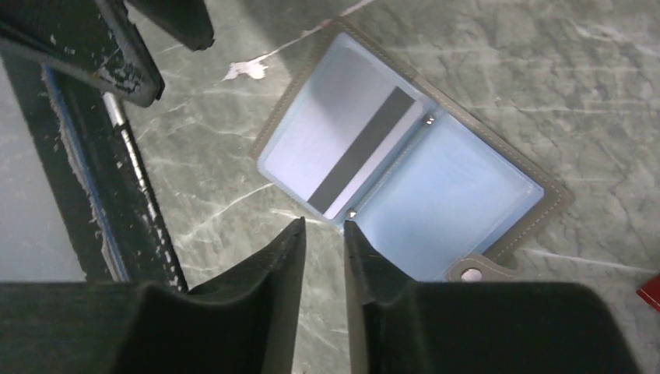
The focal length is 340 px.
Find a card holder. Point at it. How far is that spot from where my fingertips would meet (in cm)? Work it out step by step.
Where the fingertips would meet: at (323, 228), depth ≈ 14.9 cm
Card holder: at (372, 149), depth ≈ 18.9 cm
Ahead = object depth − fingertip depth = 18.9 − 14.9 = 4.0 cm
Right of the fingertips ≈ 2.6 cm
Down from the fingertips ≈ -3.8 cm
Distance = √(ahead² + right² + down²) = √(4.0² + 2.6² + (-3.8)²) = 6.1 cm
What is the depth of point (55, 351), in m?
0.029
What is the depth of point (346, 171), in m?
0.196
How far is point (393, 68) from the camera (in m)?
0.190
